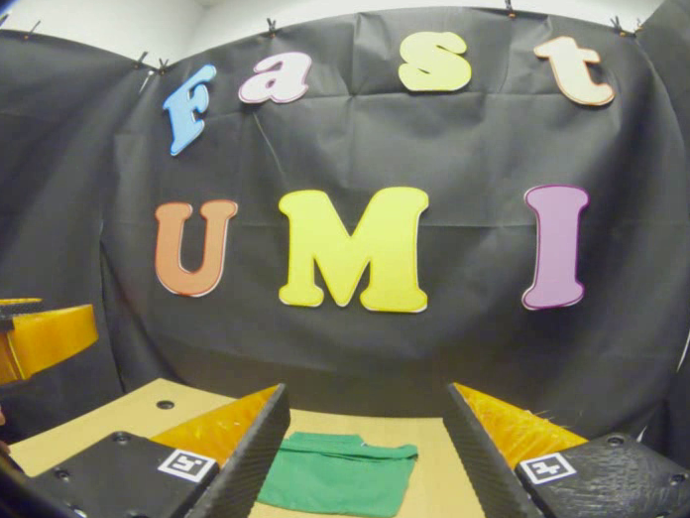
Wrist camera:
I want to know how far the spot at (x=175, y=350) is from the camera.
Answer:
roughly 0.809m
which of the spot at (x=150, y=129) and the spot at (x=340, y=69) does the camera see from farther away
Answer:
the spot at (x=150, y=129)
Distance of the spot at (x=514, y=279) from the lens?
Answer:
roughly 0.602m
